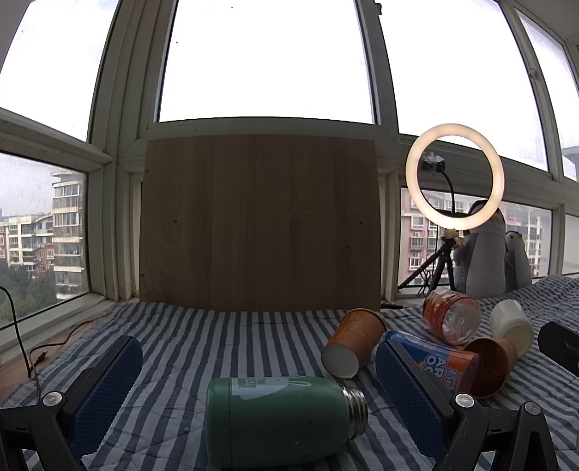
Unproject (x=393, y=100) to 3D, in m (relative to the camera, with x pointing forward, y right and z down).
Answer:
(0.684, 0.291, -0.370)

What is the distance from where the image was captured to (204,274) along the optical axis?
0.586m

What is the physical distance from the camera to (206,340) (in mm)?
409

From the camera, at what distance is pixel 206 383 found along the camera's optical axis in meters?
0.284

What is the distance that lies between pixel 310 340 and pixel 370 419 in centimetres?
20.9

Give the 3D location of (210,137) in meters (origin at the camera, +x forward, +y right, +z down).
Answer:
(0.613, -0.178, -0.229)

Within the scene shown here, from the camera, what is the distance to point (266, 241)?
604 millimetres

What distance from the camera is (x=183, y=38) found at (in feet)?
2.113

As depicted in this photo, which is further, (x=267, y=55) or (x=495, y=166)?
(x=267, y=55)

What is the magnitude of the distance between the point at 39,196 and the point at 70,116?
218mm

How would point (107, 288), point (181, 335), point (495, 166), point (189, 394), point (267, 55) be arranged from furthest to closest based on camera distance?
point (267, 55) > point (107, 288) > point (495, 166) > point (181, 335) > point (189, 394)

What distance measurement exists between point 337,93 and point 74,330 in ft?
2.721

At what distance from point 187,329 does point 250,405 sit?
0.319 metres

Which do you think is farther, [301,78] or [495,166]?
[301,78]

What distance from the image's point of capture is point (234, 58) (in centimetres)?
66.4

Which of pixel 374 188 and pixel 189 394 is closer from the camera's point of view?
pixel 189 394

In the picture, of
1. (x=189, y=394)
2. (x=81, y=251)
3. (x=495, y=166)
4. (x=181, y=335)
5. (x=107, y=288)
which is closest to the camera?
(x=189, y=394)

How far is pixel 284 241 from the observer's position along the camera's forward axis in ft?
1.992

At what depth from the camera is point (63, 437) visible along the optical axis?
3.9 cm

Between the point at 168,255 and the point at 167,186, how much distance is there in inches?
6.12

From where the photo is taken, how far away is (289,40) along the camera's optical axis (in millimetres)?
675

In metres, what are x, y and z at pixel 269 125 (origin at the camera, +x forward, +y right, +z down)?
(0.655, -0.043, -0.267)

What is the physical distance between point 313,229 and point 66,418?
0.584 m
